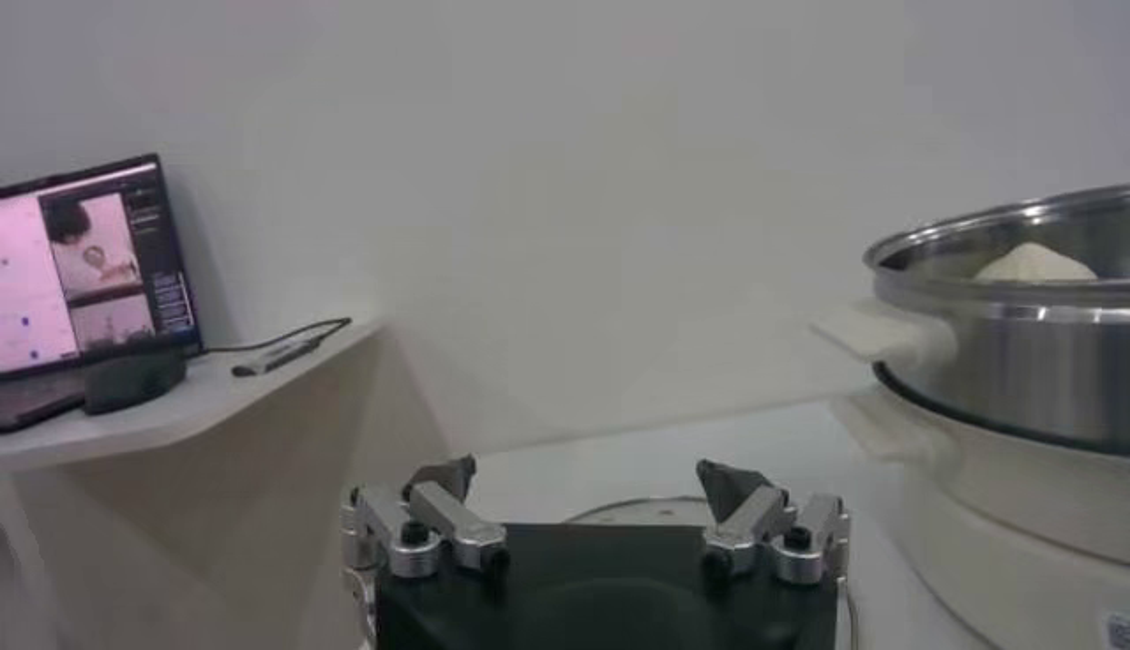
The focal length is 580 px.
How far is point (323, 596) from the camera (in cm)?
84.0
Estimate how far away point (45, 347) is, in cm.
78.5
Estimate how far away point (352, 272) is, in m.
0.738
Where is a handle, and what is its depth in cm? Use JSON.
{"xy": [888, 334], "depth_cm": 30.4}
